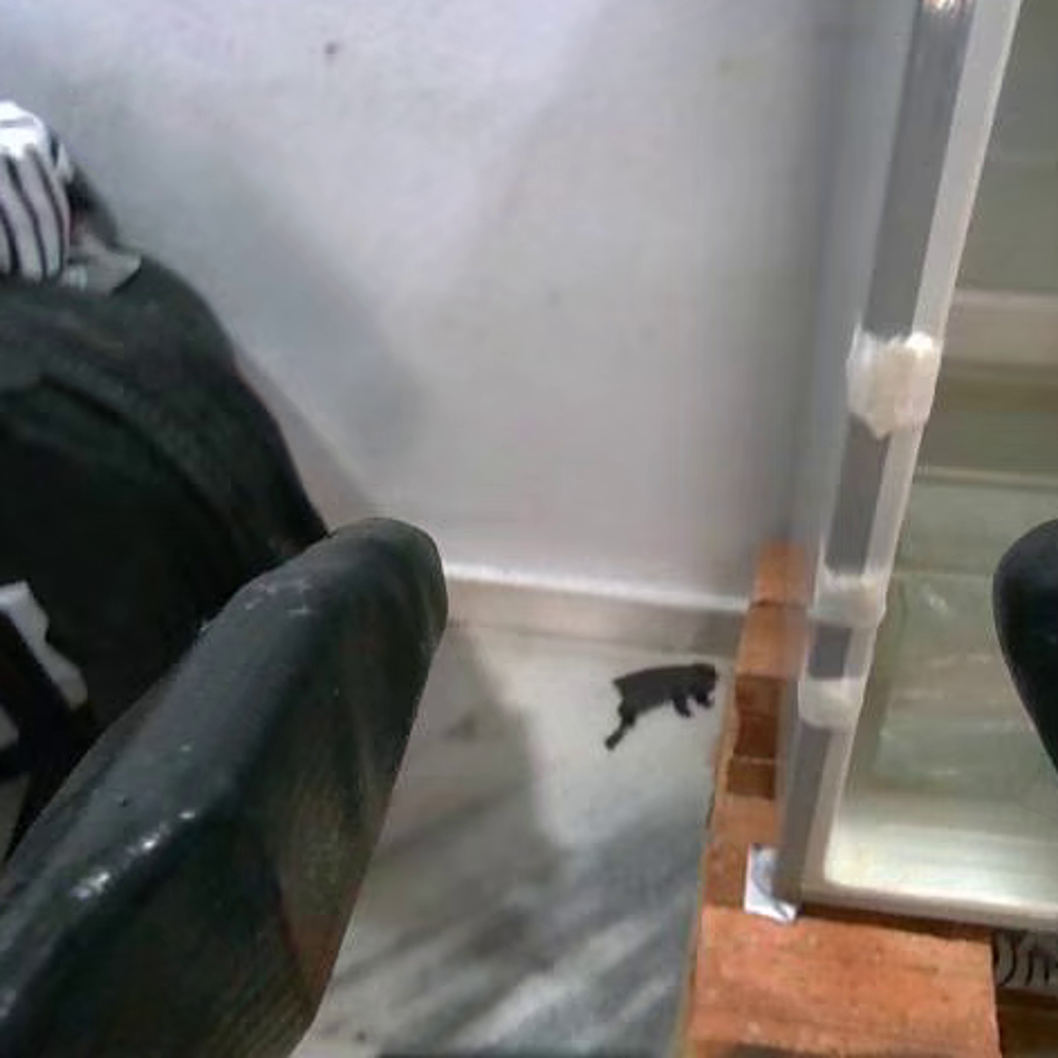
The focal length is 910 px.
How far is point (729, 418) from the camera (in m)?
0.918
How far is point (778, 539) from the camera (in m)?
0.995
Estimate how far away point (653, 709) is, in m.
1.045
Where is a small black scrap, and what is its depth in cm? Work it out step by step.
Pixel: (657, 687)
Edges: (616, 712), (715, 670)
Apparent size = sqrt((715 - 616)^2 + (712 - 670)^2) = 108 px
Actual size: about 12.9 cm
Distance from the camera = focal length * actual size / apparent size = 910 * 12.9 / 108 = 108.7 cm
